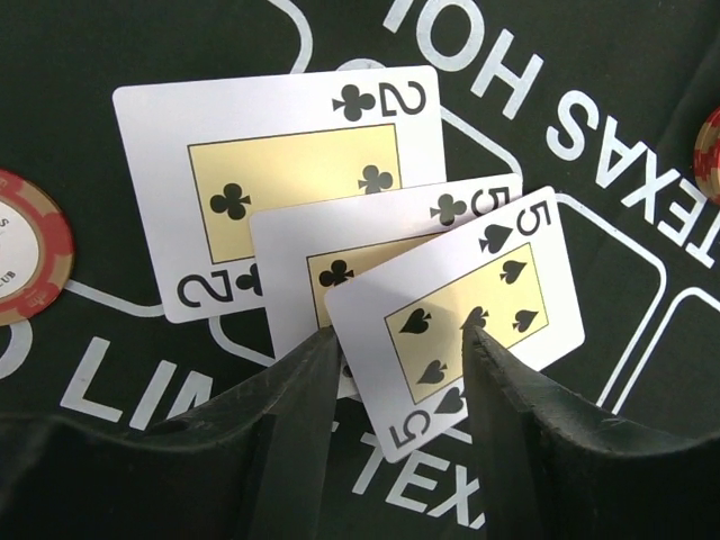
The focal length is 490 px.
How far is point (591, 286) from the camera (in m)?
0.181
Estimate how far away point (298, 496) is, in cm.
9.9
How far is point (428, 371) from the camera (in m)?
0.159
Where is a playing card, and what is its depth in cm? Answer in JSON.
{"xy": [243, 146], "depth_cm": 13.2}
